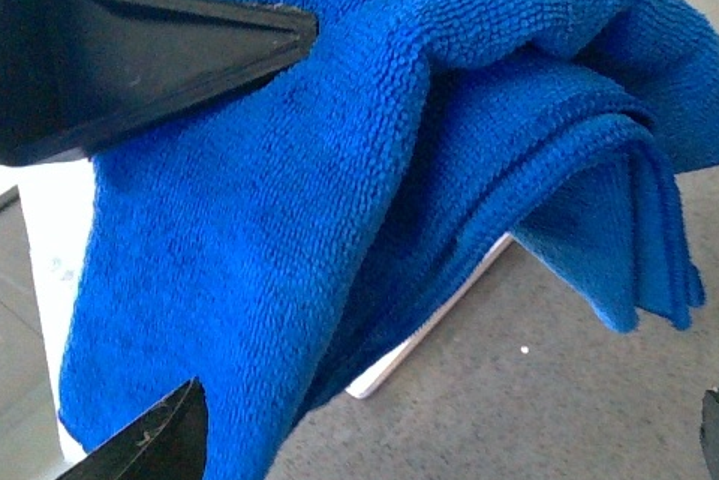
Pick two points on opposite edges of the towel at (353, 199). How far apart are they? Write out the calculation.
Actual span ≈ 21.9 cm
Edge pixels: (66, 347), (704, 19)
Span in the image = √((704 − 66)² + (347 − 19)²) = 717 px
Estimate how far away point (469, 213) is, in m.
0.145
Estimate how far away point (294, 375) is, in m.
0.152
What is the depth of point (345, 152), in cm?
13.5
